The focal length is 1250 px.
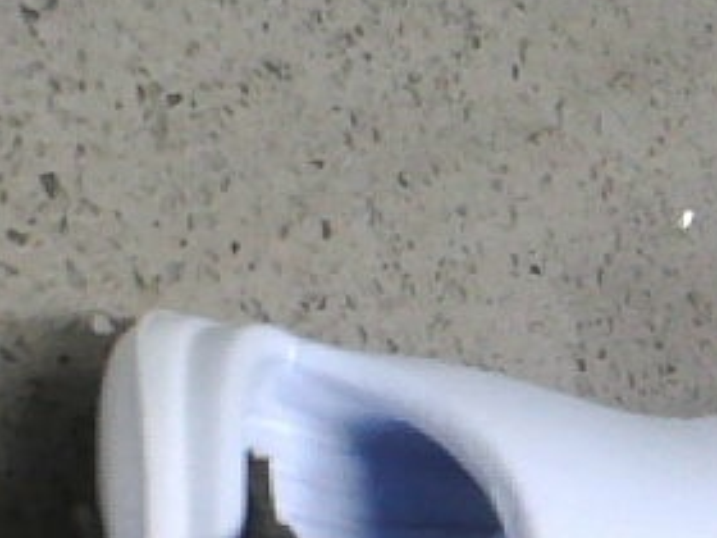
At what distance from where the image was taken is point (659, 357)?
241 mm

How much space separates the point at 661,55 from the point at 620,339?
2.88 inches

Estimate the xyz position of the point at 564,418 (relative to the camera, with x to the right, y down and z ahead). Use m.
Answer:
(0.027, 0.020, 0.172)

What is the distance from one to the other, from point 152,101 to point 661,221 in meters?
0.125

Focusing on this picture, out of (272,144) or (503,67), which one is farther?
(503,67)

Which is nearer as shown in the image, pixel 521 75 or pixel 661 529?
pixel 661 529

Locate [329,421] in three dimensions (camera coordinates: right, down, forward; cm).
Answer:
(-0.4, 1.9, 16.0)

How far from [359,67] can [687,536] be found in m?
0.084

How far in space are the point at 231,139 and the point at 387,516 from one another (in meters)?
0.056

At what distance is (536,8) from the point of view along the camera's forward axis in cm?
24.5

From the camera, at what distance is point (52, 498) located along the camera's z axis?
13.8 cm

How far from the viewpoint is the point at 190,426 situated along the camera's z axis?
129 mm

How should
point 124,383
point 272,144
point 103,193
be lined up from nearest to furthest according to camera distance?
point 124,383 → point 103,193 → point 272,144

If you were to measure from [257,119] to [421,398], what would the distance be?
49 mm

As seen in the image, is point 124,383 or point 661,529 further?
point 661,529

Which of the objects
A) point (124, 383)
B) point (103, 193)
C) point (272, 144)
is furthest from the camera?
point (272, 144)

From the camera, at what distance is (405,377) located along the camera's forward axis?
161 mm

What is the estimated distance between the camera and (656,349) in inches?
9.49

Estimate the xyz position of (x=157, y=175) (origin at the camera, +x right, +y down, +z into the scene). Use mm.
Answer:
(-26, -12, 163)

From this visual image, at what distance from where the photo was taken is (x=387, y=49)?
20.8 cm

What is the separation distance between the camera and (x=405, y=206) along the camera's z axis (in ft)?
0.655

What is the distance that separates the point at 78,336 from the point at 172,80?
0.042 metres

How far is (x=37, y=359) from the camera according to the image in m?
0.142
